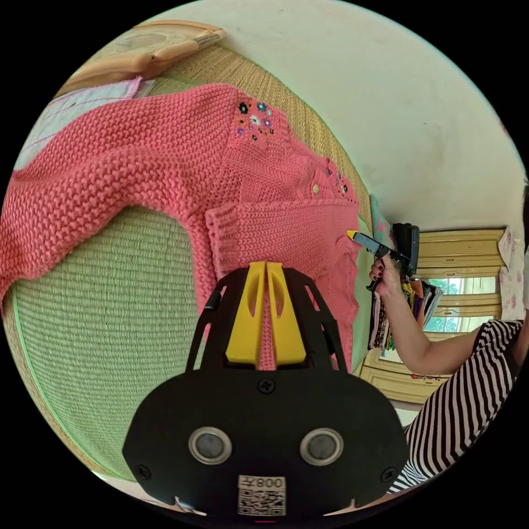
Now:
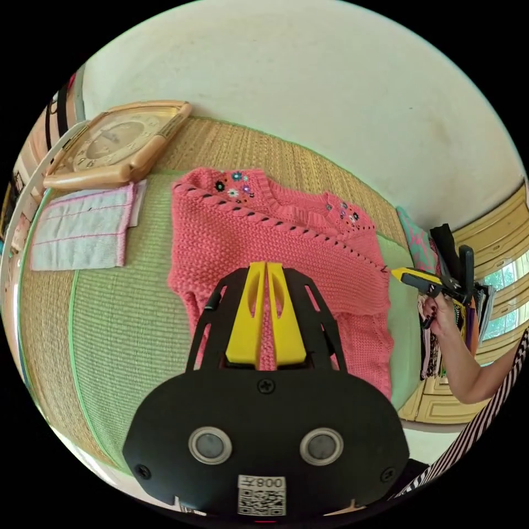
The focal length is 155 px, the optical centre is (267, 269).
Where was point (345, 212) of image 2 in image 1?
[338, 181]
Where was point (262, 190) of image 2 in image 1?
[281, 130]
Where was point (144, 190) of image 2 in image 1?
[150, 89]
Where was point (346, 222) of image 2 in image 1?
[338, 191]
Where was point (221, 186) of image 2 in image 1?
[244, 109]
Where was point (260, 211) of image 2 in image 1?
[277, 149]
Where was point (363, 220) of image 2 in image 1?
[351, 194]
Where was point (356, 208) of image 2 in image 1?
[347, 182]
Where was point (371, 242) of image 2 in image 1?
[354, 215]
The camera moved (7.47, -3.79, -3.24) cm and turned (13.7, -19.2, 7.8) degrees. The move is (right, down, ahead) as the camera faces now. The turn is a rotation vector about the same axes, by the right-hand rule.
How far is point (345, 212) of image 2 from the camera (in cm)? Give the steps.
Match in image 1: (338, 181)
Lens distortion: too large to triangulate
Depth by eye ≈ 34.9 cm
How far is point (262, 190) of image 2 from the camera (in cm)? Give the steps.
Match in image 1: (281, 130)
Lens distortion: too large to triangulate
Depth by eye ≈ 25.8 cm
